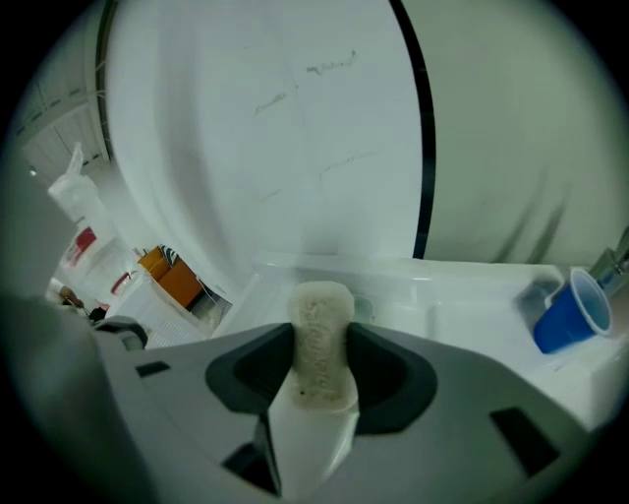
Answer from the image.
Prompt: Given pixel [283, 187] and pixel [438, 241], return the one closer to the camera. Reply in plain English.
Response: Between pixel [283, 187] and pixel [438, 241], the lens is nearest to pixel [283, 187].

Prompt: Given pixel [430, 280] and pixel [225, 292], return the one closer to the camera. Reply in plain English.
Response: Between pixel [430, 280] and pixel [225, 292], the lens is nearest to pixel [430, 280].

Prompt: Given pixel [285, 196] and pixel [274, 309], return the one closer to the camera. Reply in plain English.
Response: Between pixel [285, 196] and pixel [274, 309], the lens is nearest to pixel [285, 196].

